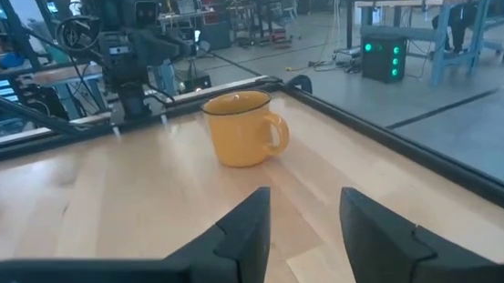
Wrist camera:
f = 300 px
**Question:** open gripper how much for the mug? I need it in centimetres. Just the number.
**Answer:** 10.9

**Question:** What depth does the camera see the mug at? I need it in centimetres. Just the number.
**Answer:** 42.4

